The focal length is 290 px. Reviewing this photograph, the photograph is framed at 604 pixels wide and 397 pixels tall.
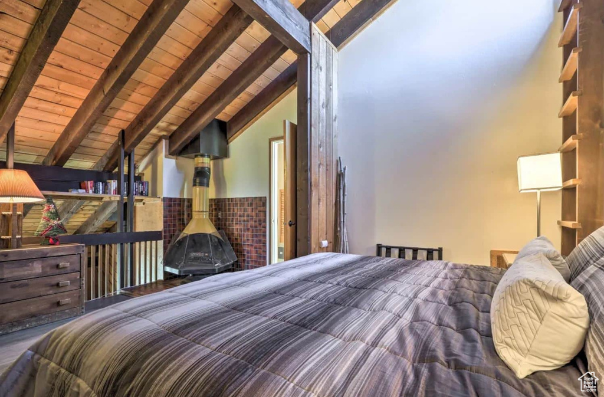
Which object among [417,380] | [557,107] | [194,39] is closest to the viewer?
[417,380]

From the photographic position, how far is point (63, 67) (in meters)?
2.65

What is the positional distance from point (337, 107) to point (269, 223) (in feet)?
5.75

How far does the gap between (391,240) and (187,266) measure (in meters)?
2.53

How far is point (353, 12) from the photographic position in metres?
3.32

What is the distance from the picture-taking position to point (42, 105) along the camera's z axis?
2869 mm

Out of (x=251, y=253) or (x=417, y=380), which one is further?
(x=251, y=253)

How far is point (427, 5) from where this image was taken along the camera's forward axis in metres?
3.04

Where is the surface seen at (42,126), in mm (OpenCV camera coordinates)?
(-2769, -769, 3098)

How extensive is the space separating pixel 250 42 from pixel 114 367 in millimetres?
3281

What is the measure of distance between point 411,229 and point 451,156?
82 centimetres

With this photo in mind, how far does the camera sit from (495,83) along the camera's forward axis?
8.87ft

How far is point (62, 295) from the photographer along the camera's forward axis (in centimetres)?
261

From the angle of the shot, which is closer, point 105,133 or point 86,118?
point 86,118

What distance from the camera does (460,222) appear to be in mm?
2814

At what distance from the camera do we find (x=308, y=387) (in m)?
0.58

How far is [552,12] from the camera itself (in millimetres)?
2516

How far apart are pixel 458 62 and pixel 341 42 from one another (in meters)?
1.35

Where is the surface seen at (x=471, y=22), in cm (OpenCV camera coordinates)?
(166, -172, 284)

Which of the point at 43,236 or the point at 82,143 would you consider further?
the point at 82,143

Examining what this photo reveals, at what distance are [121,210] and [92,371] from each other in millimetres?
3501

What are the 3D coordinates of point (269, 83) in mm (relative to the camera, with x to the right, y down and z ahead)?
(-441, -1550, 3908)

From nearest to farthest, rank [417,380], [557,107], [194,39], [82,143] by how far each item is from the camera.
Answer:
[417,380]
[557,107]
[194,39]
[82,143]
